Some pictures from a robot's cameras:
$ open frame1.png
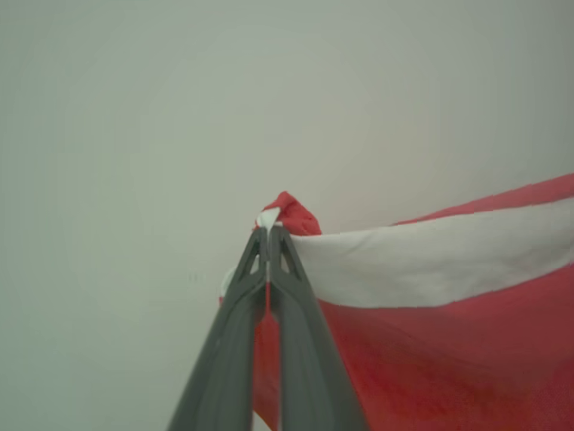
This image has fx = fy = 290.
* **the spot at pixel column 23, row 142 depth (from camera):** 19.0 cm
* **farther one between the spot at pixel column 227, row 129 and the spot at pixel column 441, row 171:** The spot at pixel column 441, row 171
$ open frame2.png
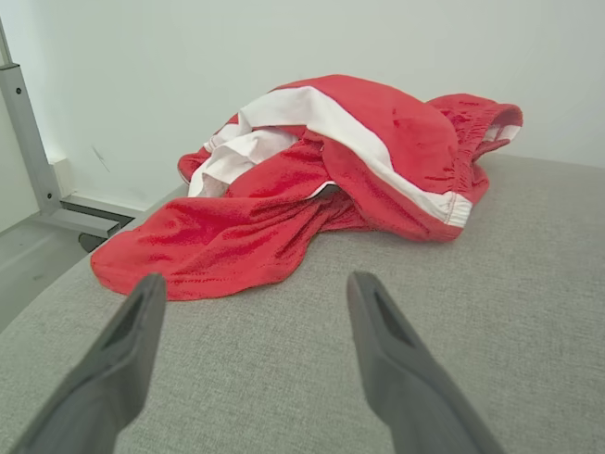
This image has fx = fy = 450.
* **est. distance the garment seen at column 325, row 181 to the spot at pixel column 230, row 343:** 14.5 cm
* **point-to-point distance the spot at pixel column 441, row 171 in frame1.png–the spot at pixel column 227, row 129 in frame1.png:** 25.8 cm
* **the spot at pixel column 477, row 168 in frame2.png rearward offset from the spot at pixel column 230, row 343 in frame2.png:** 18.5 cm
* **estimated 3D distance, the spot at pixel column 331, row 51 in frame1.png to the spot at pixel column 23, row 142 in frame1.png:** 26.5 cm
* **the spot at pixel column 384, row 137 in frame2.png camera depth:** 35.5 cm
